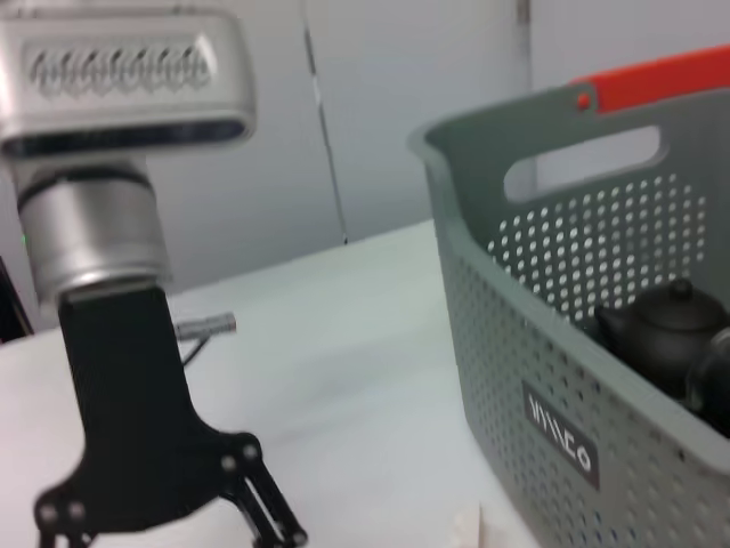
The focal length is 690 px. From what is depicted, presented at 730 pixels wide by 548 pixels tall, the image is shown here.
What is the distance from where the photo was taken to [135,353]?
29.3cm

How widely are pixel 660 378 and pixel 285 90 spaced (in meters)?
0.49

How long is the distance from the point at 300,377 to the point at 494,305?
248 mm

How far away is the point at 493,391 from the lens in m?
0.35

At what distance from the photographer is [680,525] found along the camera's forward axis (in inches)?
8.52

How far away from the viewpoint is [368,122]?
0.77 m

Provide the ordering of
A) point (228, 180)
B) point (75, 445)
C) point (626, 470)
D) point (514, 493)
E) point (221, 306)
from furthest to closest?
point (228, 180), point (221, 306), point (75, 445), point (514, 493), point (626, 470)

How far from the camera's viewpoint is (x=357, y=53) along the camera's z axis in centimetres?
73.5

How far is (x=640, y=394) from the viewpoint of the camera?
0.684ft

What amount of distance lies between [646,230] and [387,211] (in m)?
0.40

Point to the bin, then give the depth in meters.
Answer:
(549, 376), 0.276 meters

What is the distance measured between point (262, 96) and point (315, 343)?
30.3 centimetres

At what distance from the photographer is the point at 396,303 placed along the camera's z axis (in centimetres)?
60.2

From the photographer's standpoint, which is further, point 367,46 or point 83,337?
point 367,46

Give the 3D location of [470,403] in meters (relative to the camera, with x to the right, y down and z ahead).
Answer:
(0.058, 0.074, 0.407)

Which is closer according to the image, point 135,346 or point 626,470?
point 626,470

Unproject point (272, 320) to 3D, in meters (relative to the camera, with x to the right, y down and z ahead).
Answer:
(-0.089, 0.037, 0.613)

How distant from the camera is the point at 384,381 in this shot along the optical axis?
1.654ft
